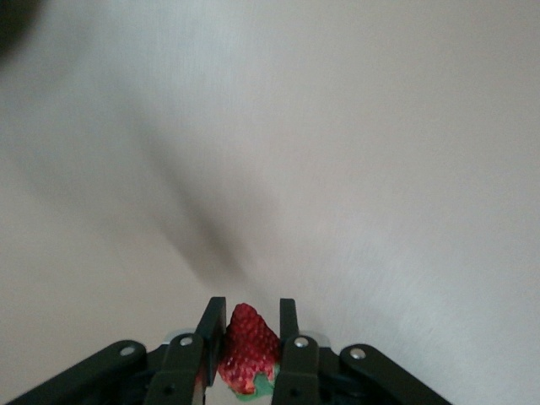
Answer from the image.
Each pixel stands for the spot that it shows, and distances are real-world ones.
The vector from pixel [15, 125] to pixel [240, 317] has a length of 19.0 cm.
The z-distance from the camera to the red strawberry near [245, 346] is 13.9 cm.
The actual distance between pixel [250, 81] and pixel [256, 169] is close to 5.6 cm.
From the lens, pixel [15, 125] is about 20.7 cm away.
The front-to-back separation from pixel [240, 317] back to pixel [506, 93] is 6.1 cm.
distance from the red strawberry near [245, 346] to pixel [506, 93] is roughly 22.3 cm
From the viewpoint of this photo, pixel [256, 169] is 21.3 cm away.
From pixel [377, 102] to pixel [328, 194] it is 6.7 cm.
